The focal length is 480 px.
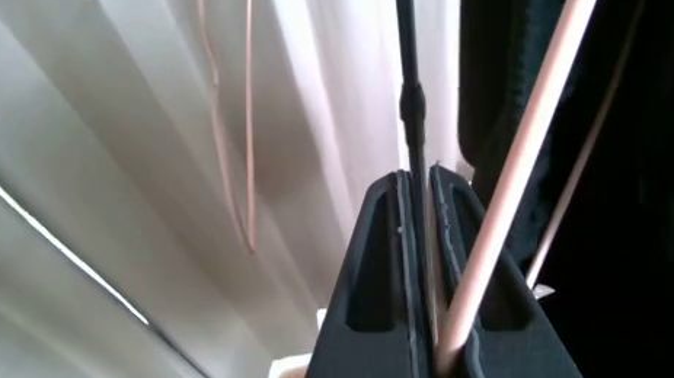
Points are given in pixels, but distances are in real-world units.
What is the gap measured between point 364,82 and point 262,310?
538 mm

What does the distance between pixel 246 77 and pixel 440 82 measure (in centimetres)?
49.0

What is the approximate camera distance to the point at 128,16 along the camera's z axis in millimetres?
599

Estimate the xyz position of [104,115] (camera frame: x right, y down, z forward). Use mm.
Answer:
(-297, -94, 647)

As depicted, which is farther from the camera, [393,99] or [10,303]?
[393,99]

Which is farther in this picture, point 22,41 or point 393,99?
point 393,99

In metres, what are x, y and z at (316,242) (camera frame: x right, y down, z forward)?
(-0.044, 0.120, 1.094)

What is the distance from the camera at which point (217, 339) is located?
987 mm

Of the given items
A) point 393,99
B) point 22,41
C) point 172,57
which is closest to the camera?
point 22,41

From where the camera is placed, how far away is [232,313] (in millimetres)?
1017

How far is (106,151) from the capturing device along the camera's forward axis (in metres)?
0.68

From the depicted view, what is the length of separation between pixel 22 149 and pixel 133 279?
26.0 cm

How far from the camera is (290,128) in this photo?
0.86m

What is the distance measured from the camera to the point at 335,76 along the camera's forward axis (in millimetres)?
910

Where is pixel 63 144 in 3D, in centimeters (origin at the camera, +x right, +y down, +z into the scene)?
(-33.4, -5.4, 62.2)

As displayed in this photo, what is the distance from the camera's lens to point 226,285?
967 mm

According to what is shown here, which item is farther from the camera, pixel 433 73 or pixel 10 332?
pixel 433 73

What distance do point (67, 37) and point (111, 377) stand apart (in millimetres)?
583

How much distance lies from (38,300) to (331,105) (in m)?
0.56

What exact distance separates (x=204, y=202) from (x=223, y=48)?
0.25 meters

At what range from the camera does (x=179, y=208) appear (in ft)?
2.62

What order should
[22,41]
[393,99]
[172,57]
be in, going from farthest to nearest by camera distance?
[393,99] → [172,57] → [22,41]

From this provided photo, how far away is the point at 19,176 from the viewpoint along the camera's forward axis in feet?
1.94
